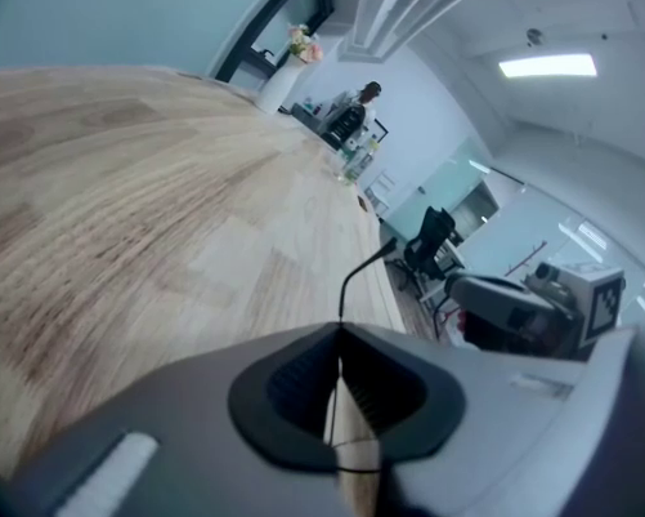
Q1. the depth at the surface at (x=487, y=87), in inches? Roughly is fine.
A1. It's 74 in away.

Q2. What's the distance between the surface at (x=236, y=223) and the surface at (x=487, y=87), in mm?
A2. Just about 4441 mm.

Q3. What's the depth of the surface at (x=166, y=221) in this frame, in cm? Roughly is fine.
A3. Looks like 14 cm.

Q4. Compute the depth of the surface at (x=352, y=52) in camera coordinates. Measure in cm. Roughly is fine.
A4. 184 cm, roughly.

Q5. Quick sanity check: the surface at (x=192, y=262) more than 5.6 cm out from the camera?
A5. Yes

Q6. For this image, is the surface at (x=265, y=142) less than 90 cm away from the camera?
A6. Yes

